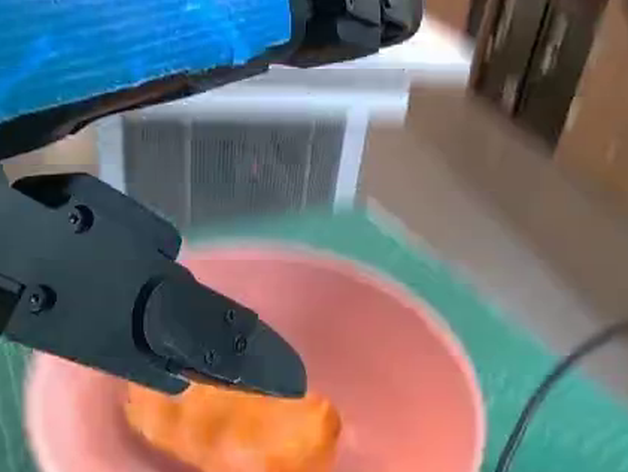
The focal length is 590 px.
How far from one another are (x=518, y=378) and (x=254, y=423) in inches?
9.38

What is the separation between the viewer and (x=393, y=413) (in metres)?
0.303

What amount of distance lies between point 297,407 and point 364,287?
8.3cm

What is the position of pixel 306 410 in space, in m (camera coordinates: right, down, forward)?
(-0.003, 0.080, 0.271)

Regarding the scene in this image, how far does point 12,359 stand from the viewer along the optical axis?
14.70 inches

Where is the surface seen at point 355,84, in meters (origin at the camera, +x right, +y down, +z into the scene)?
(0.078, -0.286, 1.095)

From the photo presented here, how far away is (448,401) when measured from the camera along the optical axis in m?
0.278

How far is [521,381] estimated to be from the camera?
42.0cm

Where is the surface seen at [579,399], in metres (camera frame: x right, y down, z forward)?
(0.186, 0.114, 0.413)

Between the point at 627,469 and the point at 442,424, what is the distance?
172mm

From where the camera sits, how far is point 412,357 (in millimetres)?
306

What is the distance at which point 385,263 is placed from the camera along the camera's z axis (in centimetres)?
52.9

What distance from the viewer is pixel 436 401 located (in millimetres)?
284

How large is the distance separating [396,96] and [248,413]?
944mm

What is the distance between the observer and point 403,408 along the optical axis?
0.299m

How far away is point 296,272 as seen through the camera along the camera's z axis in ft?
1.107
